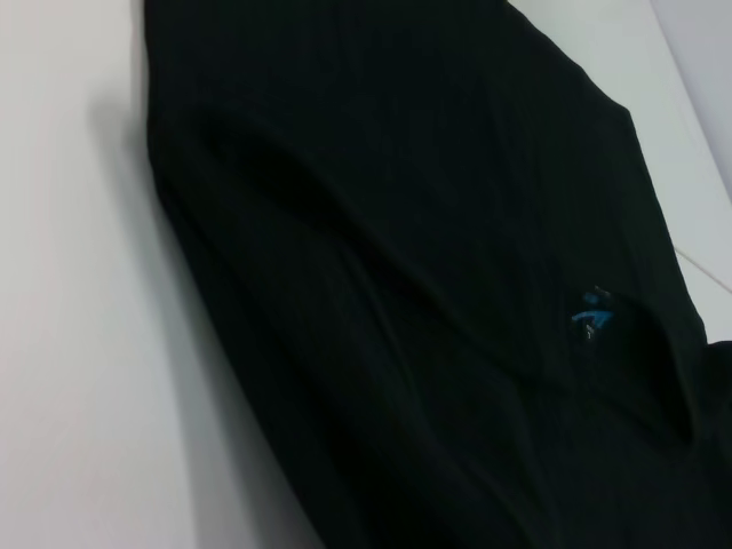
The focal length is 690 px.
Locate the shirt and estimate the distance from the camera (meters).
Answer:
(400, 286), 0.292 meters

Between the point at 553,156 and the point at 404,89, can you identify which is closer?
the point at 404,89

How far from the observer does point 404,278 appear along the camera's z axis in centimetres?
29.2

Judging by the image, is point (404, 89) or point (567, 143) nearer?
point (404, 89)

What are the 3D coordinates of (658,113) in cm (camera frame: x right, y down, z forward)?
(33.8, -18.6, 79.2)

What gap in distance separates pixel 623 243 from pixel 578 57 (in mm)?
210

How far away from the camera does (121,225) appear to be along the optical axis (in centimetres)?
19.5

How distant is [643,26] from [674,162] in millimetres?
271

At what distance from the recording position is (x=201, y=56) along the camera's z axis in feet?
0.822

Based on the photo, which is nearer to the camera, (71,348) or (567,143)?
(71,348)

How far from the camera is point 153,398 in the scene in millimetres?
181

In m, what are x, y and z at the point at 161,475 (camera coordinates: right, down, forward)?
(-0.049, 0.049, 0.175)

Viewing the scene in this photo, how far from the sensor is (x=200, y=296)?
0.206 metres

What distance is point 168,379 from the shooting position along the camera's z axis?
0.613 feet

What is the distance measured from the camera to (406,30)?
15.43 inches

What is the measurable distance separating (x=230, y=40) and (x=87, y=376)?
151 mm

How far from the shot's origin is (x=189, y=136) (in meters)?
0.227

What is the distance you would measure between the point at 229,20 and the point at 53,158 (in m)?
0.112
